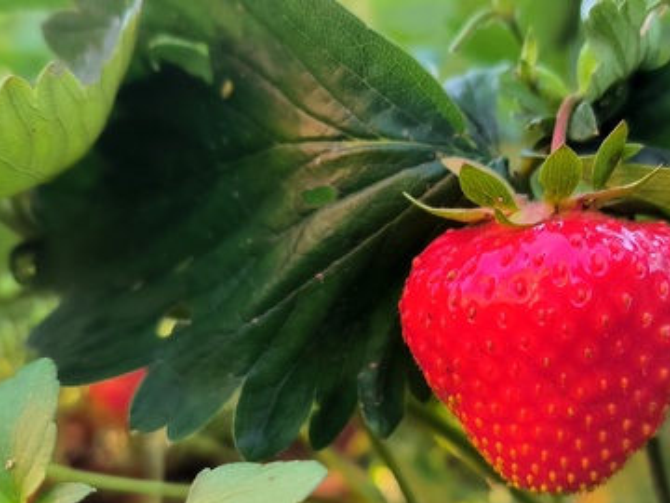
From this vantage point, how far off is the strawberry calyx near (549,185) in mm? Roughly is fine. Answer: Depth: 175mm.
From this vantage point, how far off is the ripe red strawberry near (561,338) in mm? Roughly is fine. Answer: Depth: 170mm.
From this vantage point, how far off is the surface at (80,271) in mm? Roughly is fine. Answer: Depth: 209mm.
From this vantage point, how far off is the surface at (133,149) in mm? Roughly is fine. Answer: Depth: 204mm.
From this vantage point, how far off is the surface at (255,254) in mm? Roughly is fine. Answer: Depth: 197mm.
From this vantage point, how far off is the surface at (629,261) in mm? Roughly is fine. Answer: Depth: 170mm.
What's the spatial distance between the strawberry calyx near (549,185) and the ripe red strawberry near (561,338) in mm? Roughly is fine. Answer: It's about 18mm.
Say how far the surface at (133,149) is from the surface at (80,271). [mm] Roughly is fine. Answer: It's about 19mm.
